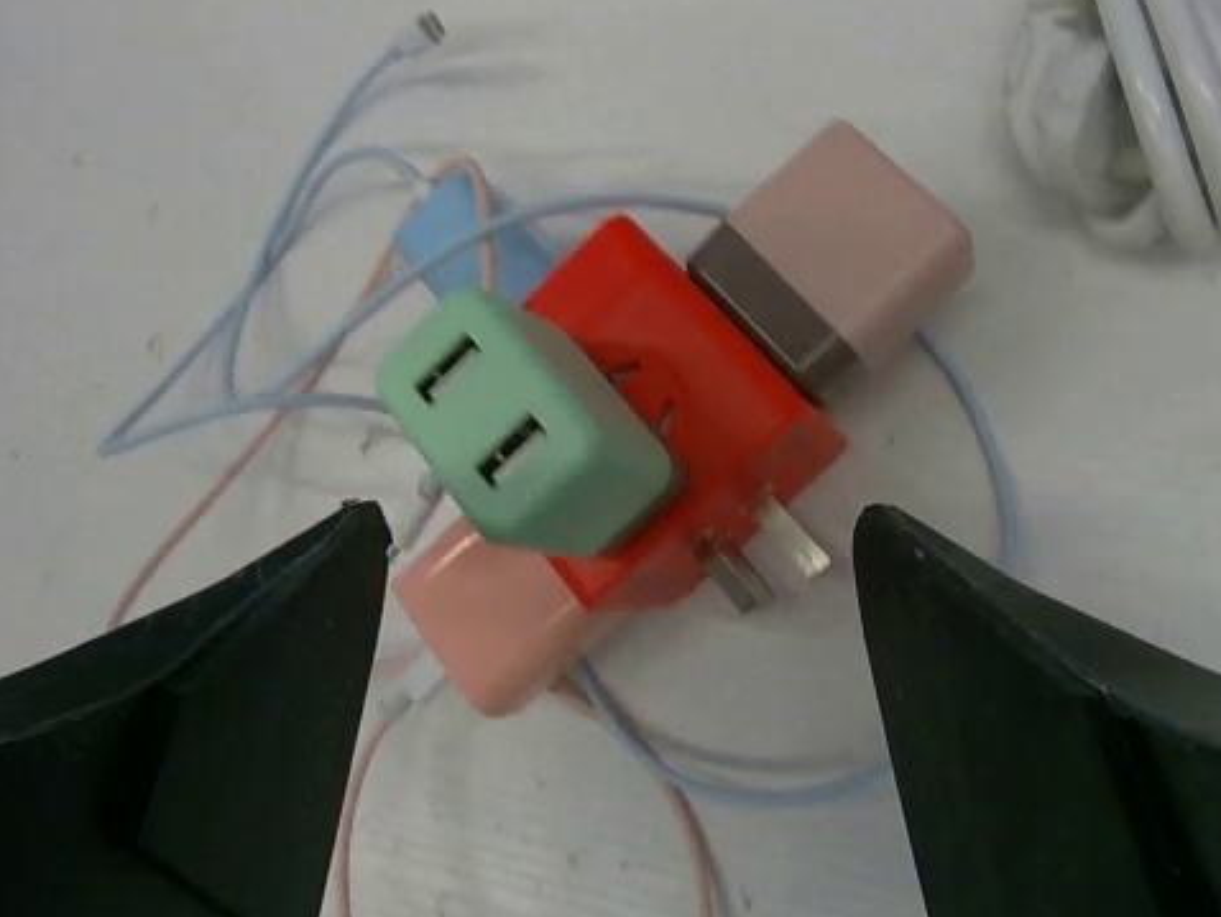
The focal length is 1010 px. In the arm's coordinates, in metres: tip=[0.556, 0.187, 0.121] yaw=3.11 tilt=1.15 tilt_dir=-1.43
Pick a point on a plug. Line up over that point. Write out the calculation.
Plug: pixel (524, 432)
Going straight down, the gripper lands at: (733, 567)
Offset right in the picture ≈ -0.015 m
Offset up in the picture ≈ 0.016 m
Picture right, in the arm's axes = (cos(yaw), sin(yaw)) = (cos(3.11), sin(3.11)) = (-1.000, 0.032)
Picture up, in the arm's axes = (-sin(yaw), cos(yaw)) = (-0.032, -1.000)
Move = offset right × picture right + offset up × picture up = -0.015 × (-1.000, 0.032) + 0.016 × (-0.032, -1.000) = (0.014, -0.016) m
New position = tip + move = (0.556, 0.187) + (0.014, -0.016) = (0.570, 0.171) m
Length of the move = √(0.014² + (-0.016)²) = 0.021 m
Lined up before moving (within 0.02 m)? 0.021 ≥ 0.02, so no
